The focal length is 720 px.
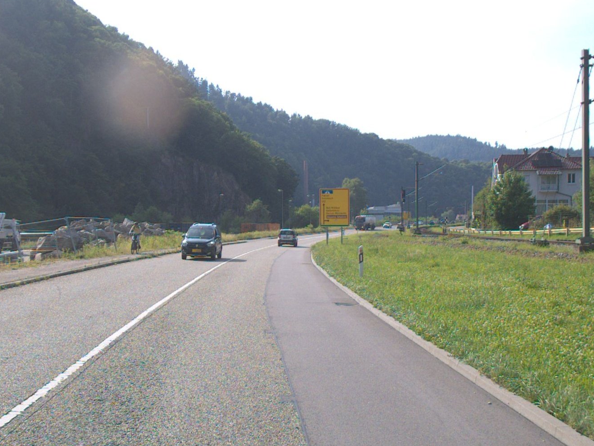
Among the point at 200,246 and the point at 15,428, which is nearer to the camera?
the point at 15,428

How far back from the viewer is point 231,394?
23.4 feet

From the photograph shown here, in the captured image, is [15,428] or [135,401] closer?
[15,428]

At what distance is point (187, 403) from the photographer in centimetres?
664

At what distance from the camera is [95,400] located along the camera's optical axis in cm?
669

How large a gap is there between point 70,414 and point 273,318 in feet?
24.7

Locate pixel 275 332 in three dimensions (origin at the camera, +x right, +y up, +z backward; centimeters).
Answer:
(-34, -165, -1145)

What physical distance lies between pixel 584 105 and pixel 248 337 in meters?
22.9

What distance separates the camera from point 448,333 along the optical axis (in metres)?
9.93

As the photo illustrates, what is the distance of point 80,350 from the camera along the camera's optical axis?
9.27 meters

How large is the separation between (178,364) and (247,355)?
3.46ft

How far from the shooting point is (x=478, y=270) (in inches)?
868

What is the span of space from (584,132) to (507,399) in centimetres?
2478

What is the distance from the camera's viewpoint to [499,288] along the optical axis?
50.7ft

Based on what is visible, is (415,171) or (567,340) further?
(415,171)

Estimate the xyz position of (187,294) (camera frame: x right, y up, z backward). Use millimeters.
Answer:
(-2706, -1691, -17809)

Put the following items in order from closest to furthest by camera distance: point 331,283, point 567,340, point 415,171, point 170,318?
point 567,340, point 170,318, point 331,283, point 415,171

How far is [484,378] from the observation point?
762 centimetres

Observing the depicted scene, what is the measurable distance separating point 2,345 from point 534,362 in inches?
262

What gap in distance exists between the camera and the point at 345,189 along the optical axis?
2391 inches

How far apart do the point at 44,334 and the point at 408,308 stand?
6253 millimetres

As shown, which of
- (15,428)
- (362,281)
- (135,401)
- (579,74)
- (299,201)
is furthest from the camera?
(299,201)

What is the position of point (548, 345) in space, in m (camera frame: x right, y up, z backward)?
(2.96, -1.37, -8.67)
